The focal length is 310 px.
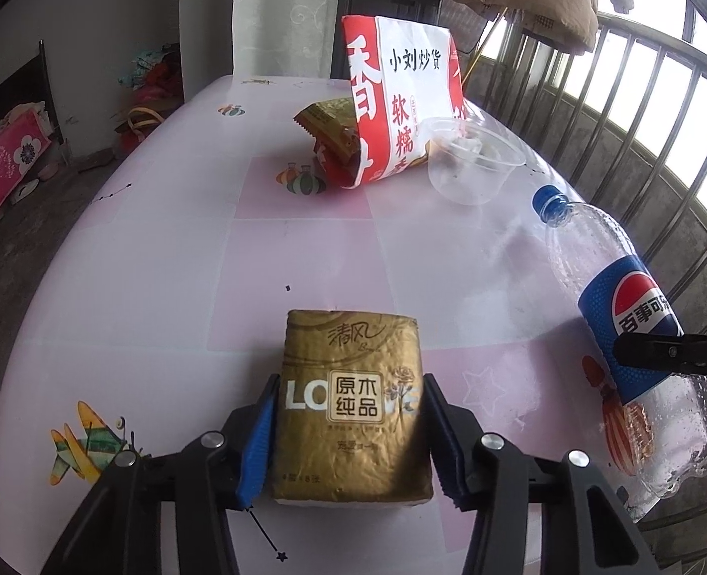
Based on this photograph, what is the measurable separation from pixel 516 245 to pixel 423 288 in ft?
0.345

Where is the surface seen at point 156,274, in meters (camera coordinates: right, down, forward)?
(-0.112, -0.009, 0.149)

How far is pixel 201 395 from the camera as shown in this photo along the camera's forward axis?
0.112m

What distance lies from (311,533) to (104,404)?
0.348ft

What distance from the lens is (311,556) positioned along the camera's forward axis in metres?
0.078

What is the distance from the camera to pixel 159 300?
0.139 metres

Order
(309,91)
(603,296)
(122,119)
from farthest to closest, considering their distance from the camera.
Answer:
(122,119)
(309,91)
(603,296)

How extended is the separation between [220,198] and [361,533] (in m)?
0.217

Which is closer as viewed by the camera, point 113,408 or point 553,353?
point 113,408

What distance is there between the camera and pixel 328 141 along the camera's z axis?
21.7cm

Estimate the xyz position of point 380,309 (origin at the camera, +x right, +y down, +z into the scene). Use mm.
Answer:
(14, 11, 156)

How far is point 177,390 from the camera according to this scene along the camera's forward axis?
0.365 feet

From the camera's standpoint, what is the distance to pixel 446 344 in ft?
0.484

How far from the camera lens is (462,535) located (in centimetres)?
8.7

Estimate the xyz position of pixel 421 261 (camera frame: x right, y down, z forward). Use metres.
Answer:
(0.042, -0.016, 0.185)

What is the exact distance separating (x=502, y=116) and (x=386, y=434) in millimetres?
1719

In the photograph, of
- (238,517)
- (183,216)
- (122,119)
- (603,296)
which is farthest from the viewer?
(122,119)

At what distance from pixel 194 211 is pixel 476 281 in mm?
194

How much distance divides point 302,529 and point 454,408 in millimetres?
71

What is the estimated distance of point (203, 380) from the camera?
117 millimetres

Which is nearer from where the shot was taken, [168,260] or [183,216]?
[168,260]

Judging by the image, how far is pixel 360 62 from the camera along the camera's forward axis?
0.454 feet

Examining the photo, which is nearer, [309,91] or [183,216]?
[183,216]
